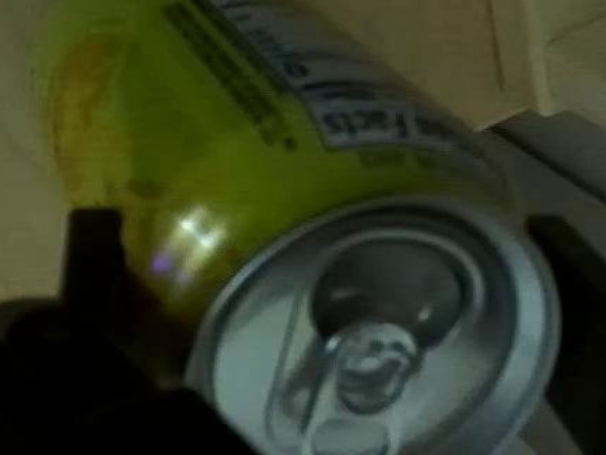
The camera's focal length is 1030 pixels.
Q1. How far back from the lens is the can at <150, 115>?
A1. Around 162 millimeters.

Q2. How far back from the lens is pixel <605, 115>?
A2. Around 263 millimeters.

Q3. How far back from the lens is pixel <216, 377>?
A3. Around 141 millimeters.

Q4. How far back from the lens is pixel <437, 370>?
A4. Around 153 millimeters.

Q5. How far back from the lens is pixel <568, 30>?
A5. Around 270 millimeters.

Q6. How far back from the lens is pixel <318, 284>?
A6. Around 142 millimeters.

